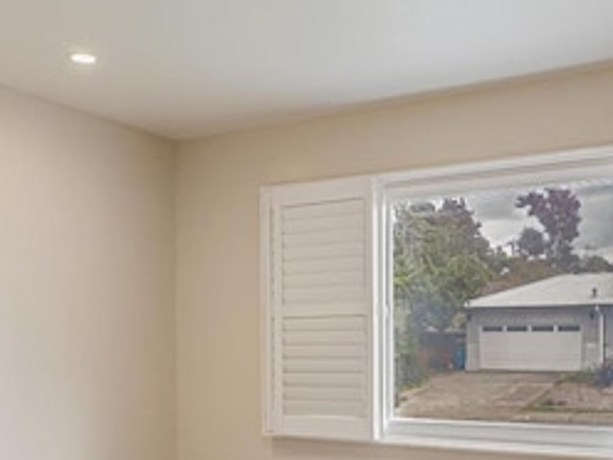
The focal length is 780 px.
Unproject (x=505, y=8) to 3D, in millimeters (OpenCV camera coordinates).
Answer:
(741, -801, 3045)

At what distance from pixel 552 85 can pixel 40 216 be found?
260cm

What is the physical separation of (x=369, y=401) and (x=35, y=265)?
1861mm

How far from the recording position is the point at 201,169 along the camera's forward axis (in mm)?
4881

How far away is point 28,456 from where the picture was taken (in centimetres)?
380

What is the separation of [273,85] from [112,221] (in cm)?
126

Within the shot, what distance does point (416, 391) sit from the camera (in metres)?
4.13

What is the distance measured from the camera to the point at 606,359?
11.9 ft

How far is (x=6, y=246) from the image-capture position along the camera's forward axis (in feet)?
12.6

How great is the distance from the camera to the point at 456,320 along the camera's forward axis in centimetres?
407

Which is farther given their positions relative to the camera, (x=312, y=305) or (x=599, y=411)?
(x=312, y=305)

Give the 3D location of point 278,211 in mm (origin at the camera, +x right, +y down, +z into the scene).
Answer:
(-161, -85, 4489)

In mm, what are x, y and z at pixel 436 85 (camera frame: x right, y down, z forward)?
(632, -679, 3926)

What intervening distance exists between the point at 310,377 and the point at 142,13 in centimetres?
210

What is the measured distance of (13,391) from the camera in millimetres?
3772

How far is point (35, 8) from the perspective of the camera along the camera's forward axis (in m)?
3.05

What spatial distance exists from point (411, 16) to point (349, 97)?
1042 millimetres

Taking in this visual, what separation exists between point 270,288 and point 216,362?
0.61m

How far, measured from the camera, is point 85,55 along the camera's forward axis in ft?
11.6

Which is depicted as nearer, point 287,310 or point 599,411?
point 599,411
